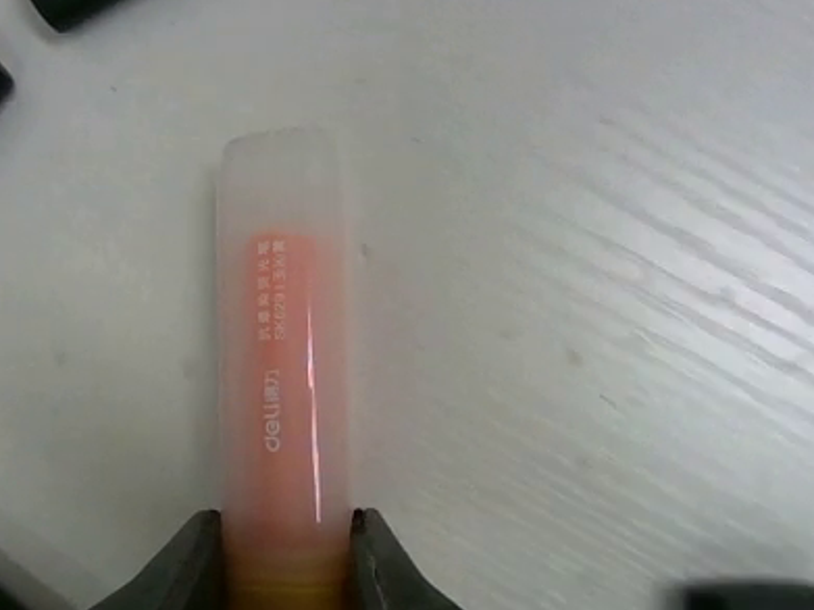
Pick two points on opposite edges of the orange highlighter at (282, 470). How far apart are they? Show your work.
Actual size: about 2.0 cm
Endpoints: (225, 471), (346, 469)
Size in the image = sqrt((346 - 225)^2 + (471 - 469)^2) = 121 px
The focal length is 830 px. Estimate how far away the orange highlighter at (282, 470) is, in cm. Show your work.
Distance from the camera = focal length * actual size / size in the image = 830 * 2.0 / 121 = 13.7 cm
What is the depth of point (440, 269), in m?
0.15
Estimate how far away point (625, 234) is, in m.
0.14
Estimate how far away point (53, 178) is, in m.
0.16
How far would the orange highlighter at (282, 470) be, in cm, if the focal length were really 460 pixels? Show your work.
Distance from the camera = focal length * actual size / size in the image = 460 * 2.0 / 121 = 7.6 cm
